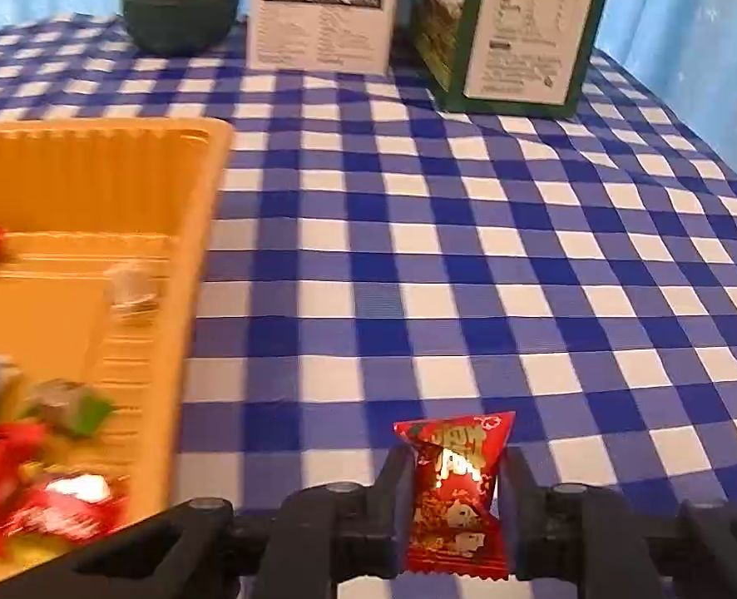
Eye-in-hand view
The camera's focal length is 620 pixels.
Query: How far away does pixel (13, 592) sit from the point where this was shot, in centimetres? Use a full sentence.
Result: Pixel (13, 592) is at a depth of 6.4 cm.
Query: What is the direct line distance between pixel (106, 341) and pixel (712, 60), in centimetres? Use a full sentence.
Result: Pixel (106, 341) and pixel (712, 60) sit about 83.5 cm from each other.
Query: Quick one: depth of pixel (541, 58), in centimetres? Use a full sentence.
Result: The camera is separated from pixel (541, 58) by 48.2 cm.
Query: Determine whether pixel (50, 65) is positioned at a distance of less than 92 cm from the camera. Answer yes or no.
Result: yes
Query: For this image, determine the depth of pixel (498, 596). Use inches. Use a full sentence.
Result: Measured from the camera, pixel (498, 596) is 8.5 in away.
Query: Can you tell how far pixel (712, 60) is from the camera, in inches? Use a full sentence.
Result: Along the camera's viewing axis, pixel (712, 60) is 28.9 in out.
